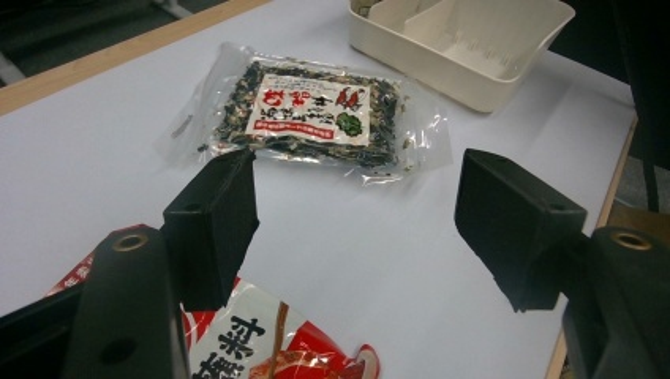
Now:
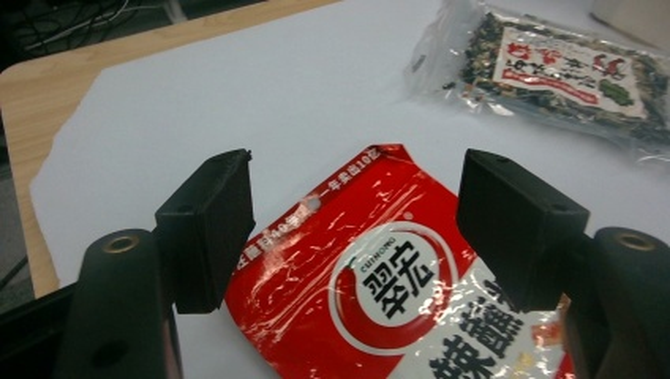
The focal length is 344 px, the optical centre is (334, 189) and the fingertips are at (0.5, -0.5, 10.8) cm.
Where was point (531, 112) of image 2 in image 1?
[279, 158]
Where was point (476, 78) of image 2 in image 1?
[231, 133]
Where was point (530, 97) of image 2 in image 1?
[274, 144]
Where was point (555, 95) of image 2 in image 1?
[295, 139]
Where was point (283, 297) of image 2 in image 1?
out of view
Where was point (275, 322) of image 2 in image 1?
out of view
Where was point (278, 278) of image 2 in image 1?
out of view
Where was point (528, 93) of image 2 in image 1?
[274, 141]
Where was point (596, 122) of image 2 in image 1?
[329, 157]
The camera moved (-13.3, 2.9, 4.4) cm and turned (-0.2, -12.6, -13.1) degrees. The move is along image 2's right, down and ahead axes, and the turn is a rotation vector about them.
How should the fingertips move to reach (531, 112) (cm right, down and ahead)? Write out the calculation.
Match in image 1: (279, 158)
Lens distortion: small
Without the rotation = (279, 158) rotated by (0.2, 12.6, 13.1) degrees = (363, 154)
Disparity in x = 363 − 531 = -168 px
Pixels from centre = 363 − 334 = 29 px
Depth = (focal length × move right − pixels from centre × move ahead) / disparity = (344 × (-13.3) − 29 × 4.4) / (-168) = (-4575.2 − 127.6) / (-168) = -4702.8 / (-168) = 28.0 cm
Right of the camera ≈ 16.2 cm
Down from the camera ≈ -6.3 cm
Offset = (right, down, depth) − fingertips = (16.2, -6.3, 28.0) − (0.5, -0.5, 10.8) = (15.7, -5.8, 17.2) cm
If I closed now, would that point be between the fingertips? no
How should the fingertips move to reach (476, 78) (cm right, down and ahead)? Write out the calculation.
Match in image 1: (231, 133)
Lens distortion: small
Without the rotation = (231, 133) rotated by (0.2, 12.6, 13.1) degrees = (324, 121)
Disparity in x = 324 − 476 = -152 px
Pixels from centre = 324 − 334 = -10 px
Depth = (focal length × move right − pixels from centre × move ahead) / disparity = (344 × (-13.3) − (-10) × 4.4) / (-152) = (-4575.2 − (-44)) / (-152) = -4531.2 / (-152) = 29.8 cm
Right of the camera ≈ 12.4 cm
Down from the camera ≈ -9.8 cm
Offset = (right, down, depth) − fingertips = (12.4, -9.8, 29.8) − (0.5, -0.5, 10.8) = (11.9, -9.3, 19.0) cm
If I closed now, would that point be between the fingertips? no
